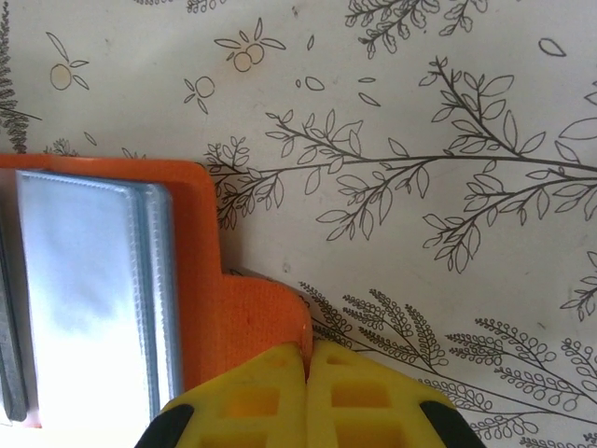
Compute the depth of the spot at (523, 315) in camera coordinates.
Answer:
roughly 8.3 cm
How much distance separates the camera from the spot at (552, 206)?
Answer:
roughly 7.7 cm
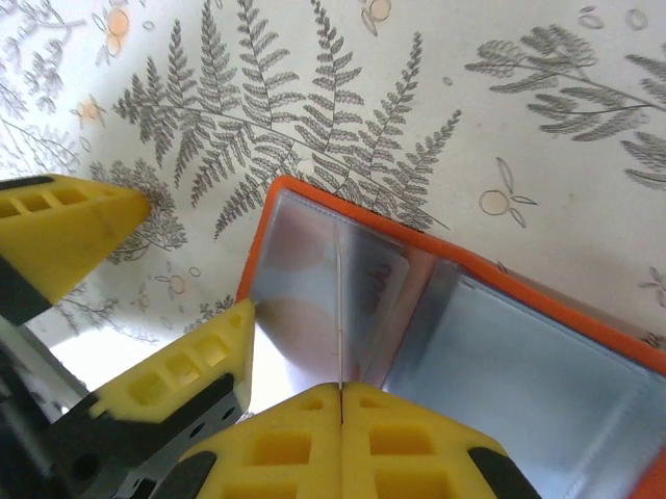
Compute the depth of the spot at (643, 84) in camera coordinates.
Answer:
roughly 10.7 cm
How much distance separates the camera from the spot at (259, 342)?
Answer:
roughly 17.2 cm
